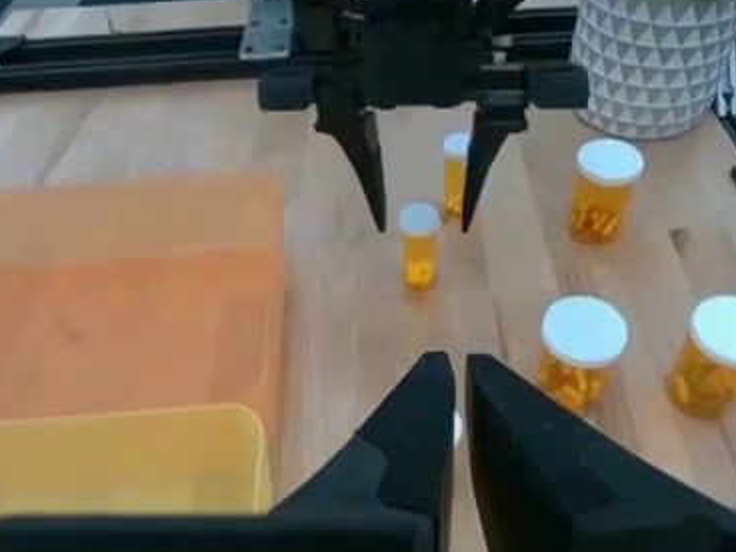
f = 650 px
Give me the range from the camera to the spot at pixel (561, 525). I need it in centimetres. Digits only.
=> 6.0
In terms of distance from the camera, by what margin does the spot at pixel (61, 181) exceed the spot at pixel (227, 351) (centimetres)? Digits only.
=> 13.3
What's the range from the camera to the spot at pixel (199, 365) (centimetres)? Digits only.
=> 42.5
I need to know which is nearer the camera, the spot at pixel (409, 249) or the spot at pixel (387, 473).
=> spot at pixel (387, 473)
Give me the range from the camera to the spot at pixel (637, 363). I need it in centimetres. Digits only.
=> 40.0
What is the direct line distance between the spot at pixel (637, 363) and the spot at pixel (387, 473) (centimetres)? Digits only.
=> 37.5
